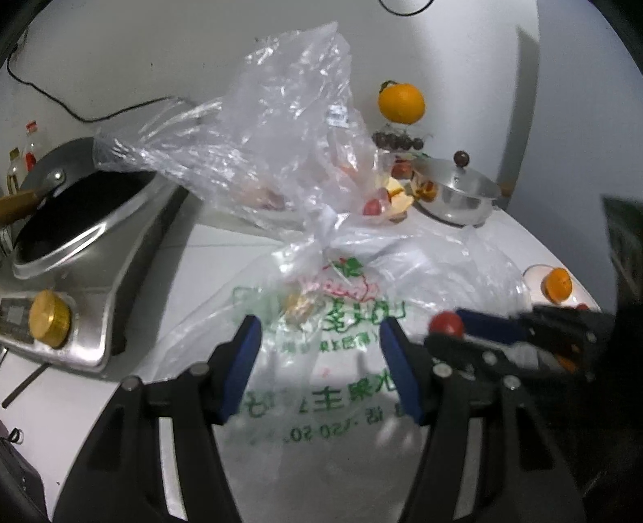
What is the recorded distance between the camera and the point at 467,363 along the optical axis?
104 mm

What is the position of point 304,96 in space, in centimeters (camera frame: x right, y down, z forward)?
(-1.8, -17.2, 21.9)

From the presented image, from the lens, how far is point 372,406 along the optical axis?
15.5cm

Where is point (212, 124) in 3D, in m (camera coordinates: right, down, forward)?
(-0.155, -0.196, 0.293)

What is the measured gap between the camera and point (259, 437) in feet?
0.439

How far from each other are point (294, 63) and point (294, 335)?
25.5cm

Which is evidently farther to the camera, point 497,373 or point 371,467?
point 371,467

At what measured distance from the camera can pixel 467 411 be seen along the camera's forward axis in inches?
2.15

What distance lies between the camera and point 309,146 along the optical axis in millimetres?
251

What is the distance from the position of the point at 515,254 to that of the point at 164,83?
0.722 m

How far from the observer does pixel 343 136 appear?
0.883 feet

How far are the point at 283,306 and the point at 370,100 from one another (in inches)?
20.32

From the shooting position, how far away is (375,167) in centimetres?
30.5

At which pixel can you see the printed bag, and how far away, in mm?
[320, 363], 184 mm

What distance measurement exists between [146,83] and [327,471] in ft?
2.139

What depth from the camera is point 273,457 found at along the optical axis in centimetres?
12.3

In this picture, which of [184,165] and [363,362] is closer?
[363,362]

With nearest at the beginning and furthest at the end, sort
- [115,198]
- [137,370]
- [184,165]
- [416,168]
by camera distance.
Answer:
[137,370] < [115,198] < [184,165] < [416,168]
